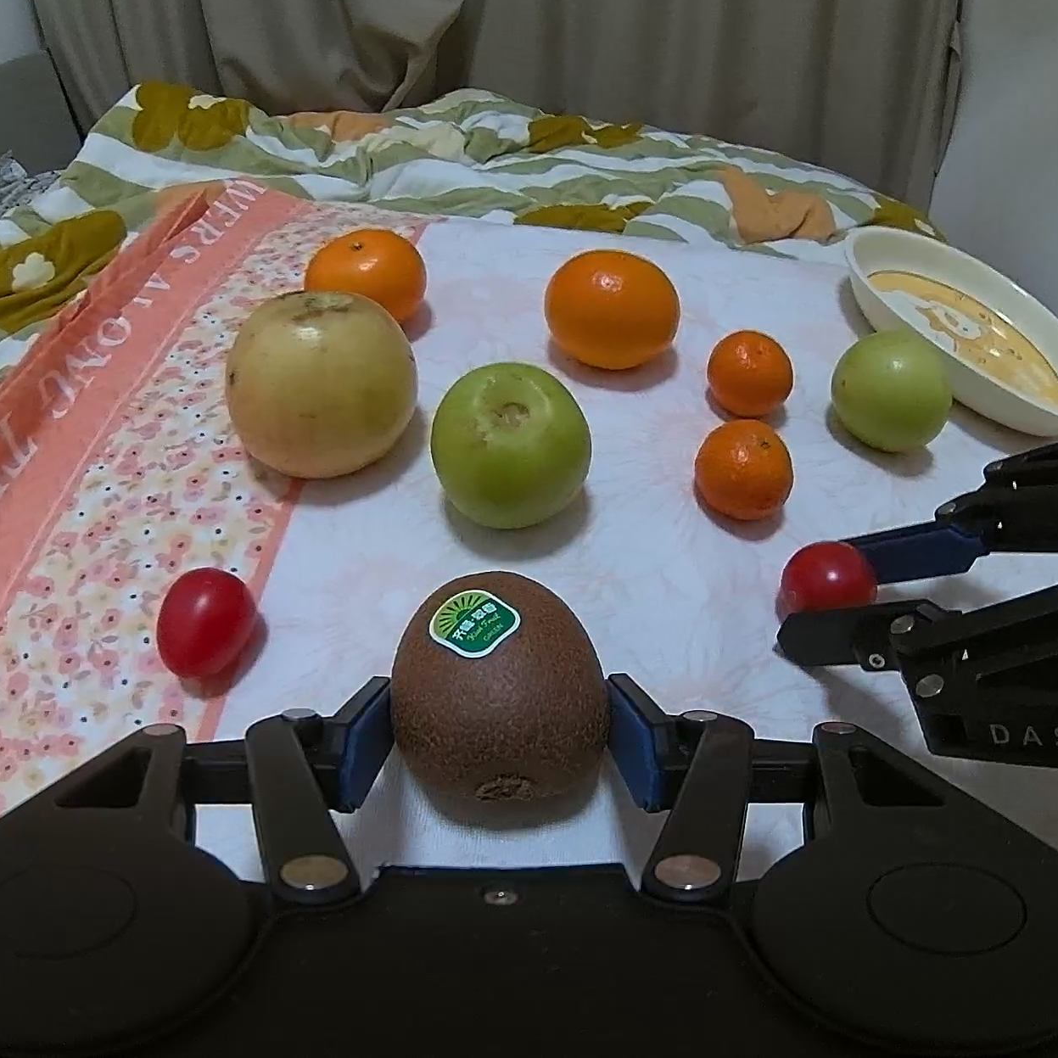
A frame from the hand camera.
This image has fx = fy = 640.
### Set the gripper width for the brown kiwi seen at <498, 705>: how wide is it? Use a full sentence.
To fit around the brown kiwi seen at <498, 705>, the fingers should spread 0.048 m.

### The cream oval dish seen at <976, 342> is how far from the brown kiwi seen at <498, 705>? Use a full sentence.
As the crow flies, the brown kiwi seen at <498, 705> to the cream oval dish seen at <976, 342> is 0.392 m.

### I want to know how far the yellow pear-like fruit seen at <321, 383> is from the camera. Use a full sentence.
The z-distance from the camera to the yellow pear-like fruit seen at <321, 383> is 0.195 m.

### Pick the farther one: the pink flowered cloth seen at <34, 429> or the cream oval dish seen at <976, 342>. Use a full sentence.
Of the pink flowered cloth seen at <34, 429> and the cream oval dish seen at <976, 342>, the more distant from the viewpoint is the cream oval dish.

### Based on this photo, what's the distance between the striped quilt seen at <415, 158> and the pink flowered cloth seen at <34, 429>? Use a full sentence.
In the real scene, the striped quilt seen at <415, 158> and the pink flowered cloth seen at <34, 429> are separated by 0.794 m, point to point.

